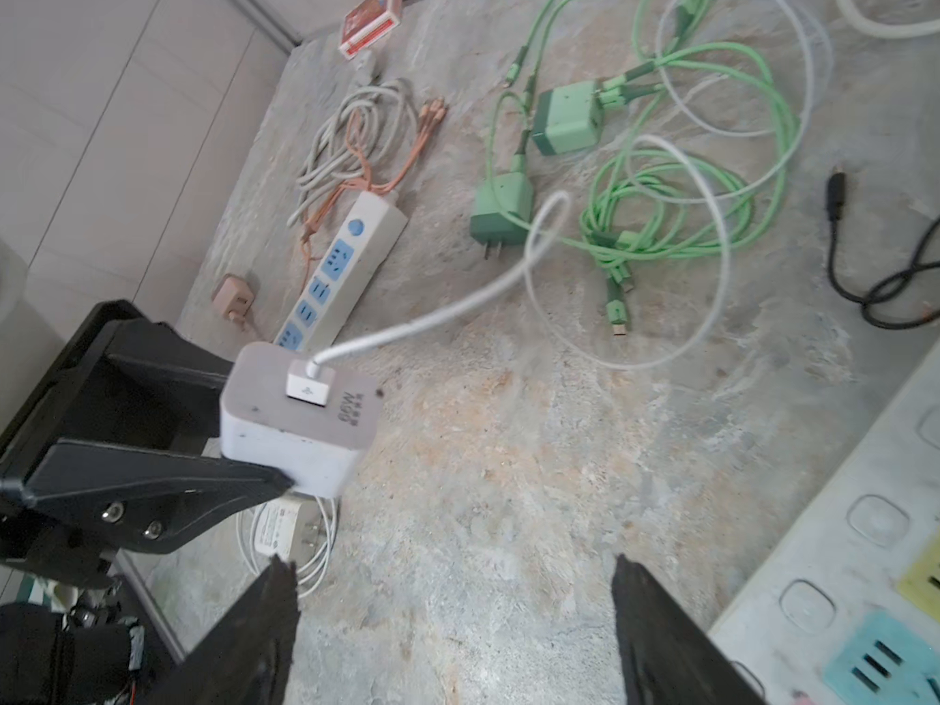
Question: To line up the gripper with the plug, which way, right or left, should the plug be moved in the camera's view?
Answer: right

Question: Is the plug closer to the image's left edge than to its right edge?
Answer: yes

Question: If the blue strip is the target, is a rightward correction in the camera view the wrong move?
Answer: yes

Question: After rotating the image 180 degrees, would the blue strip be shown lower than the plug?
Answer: yes

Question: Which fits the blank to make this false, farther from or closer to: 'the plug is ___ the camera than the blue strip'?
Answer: farther from

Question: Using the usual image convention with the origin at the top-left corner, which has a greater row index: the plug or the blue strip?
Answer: the plug

